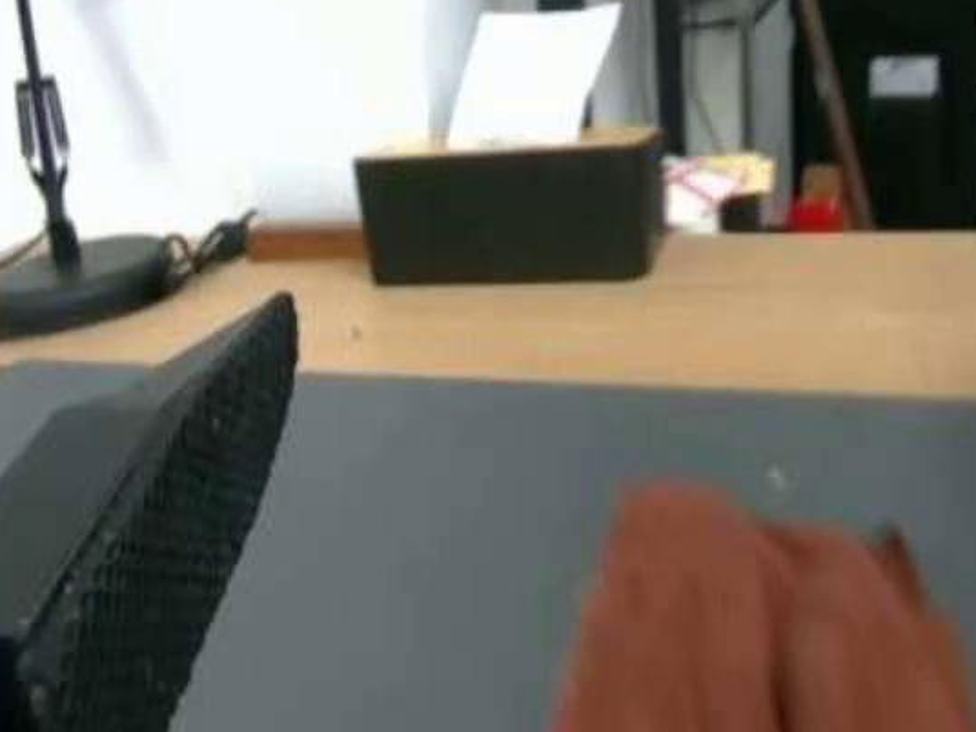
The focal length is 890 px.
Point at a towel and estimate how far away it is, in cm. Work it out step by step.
Pixel: (765, 721)
Opposite edges: (561, 690), (967, 690)
Span in pixels = 967 - 561 = 406 px
Actual span: about 12.5 cm
Depth = focal length * actual span / span in pixels = 890 * 12.5 / 406 = 27.4 cm
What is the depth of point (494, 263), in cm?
68.5
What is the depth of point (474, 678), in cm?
31.3
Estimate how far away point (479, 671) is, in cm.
31.6
